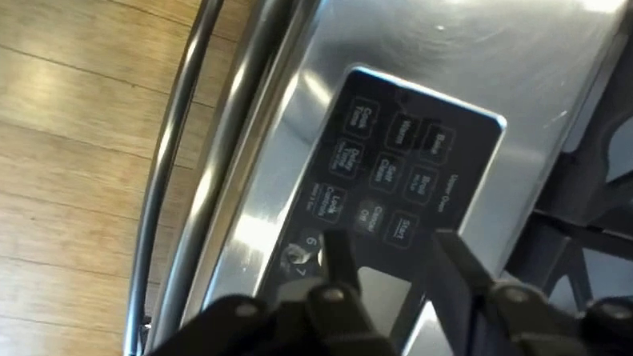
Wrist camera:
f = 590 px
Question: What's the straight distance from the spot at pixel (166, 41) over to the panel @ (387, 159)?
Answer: About 90.3 cm

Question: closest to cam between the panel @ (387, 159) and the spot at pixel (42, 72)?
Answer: The panel @ (387, 159)

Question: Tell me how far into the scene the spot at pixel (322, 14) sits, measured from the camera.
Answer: About 29.1 cm

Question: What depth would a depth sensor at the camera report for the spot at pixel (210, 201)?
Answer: About 39.9 cm

